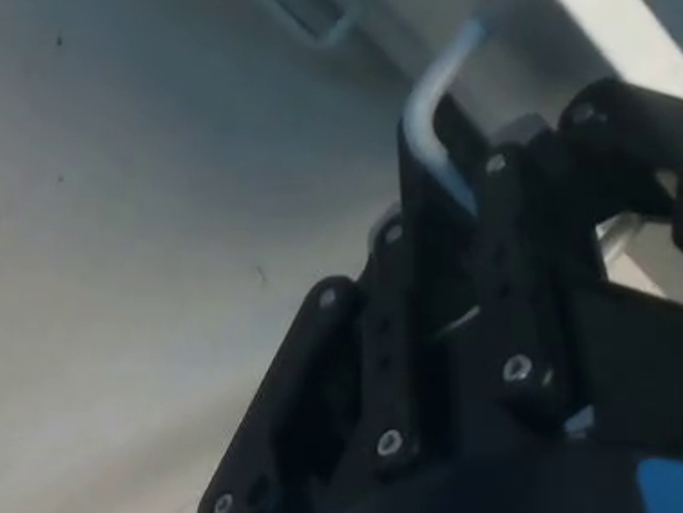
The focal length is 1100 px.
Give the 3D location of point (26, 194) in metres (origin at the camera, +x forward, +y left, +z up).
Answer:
(0.486, 0.139, 0.027)

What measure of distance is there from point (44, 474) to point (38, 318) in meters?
0.079

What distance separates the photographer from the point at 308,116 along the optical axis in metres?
0.527

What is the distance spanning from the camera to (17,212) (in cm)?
48.6

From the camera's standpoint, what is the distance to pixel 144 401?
1.748 feet

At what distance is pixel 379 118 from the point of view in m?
0.542

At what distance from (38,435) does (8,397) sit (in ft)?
0.081

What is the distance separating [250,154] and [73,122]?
3.30 inches

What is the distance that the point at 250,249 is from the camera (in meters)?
0.534

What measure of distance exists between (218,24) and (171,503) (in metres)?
0.238

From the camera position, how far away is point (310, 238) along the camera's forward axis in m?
0.545

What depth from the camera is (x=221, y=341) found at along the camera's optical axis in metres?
0.541

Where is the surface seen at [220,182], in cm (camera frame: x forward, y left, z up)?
(51.9, 5.7, 3.5)

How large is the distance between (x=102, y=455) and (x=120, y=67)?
0.187 m

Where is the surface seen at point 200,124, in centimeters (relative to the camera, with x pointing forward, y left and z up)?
(50.7, 6.5, 6.1)

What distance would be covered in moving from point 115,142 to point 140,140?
0.038ft

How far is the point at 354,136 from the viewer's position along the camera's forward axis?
0.539m

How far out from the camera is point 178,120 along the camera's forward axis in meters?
0.503
